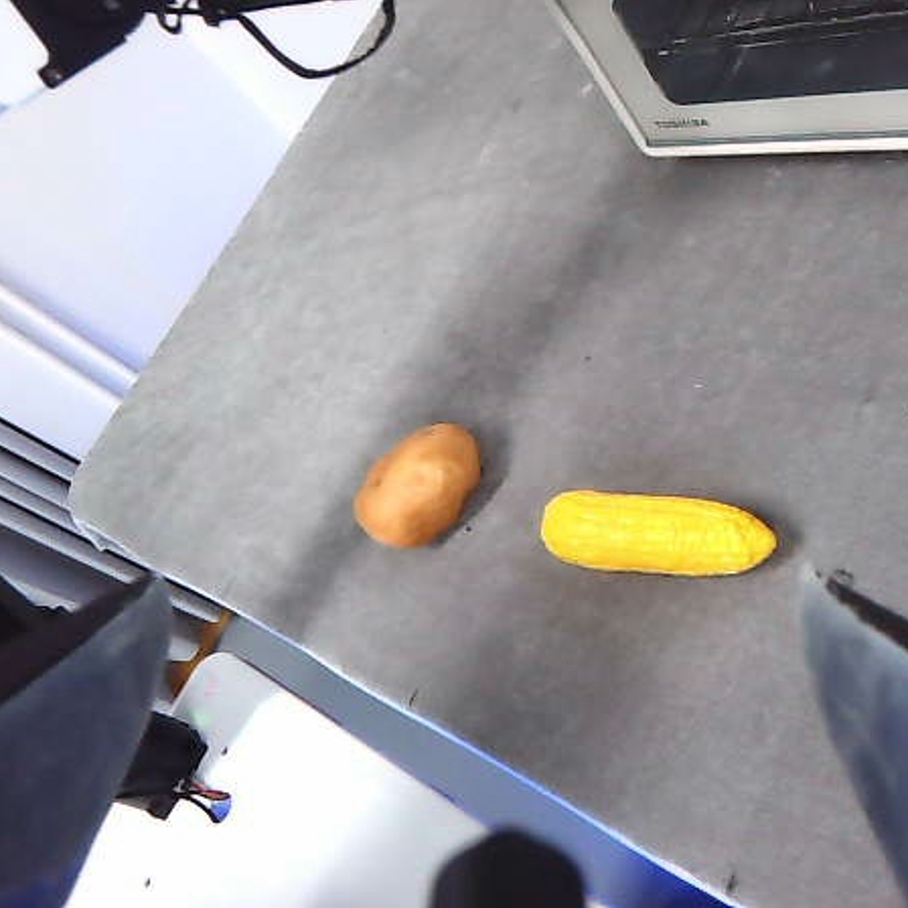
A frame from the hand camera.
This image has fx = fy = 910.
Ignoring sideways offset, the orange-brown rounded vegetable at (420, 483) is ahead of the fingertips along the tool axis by 40.6 cm.
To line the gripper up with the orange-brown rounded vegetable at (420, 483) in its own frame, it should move 4.7 cm to the left and 17.3 cm down.
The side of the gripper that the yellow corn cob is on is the right.
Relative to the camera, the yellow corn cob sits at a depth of 48.9 cm.
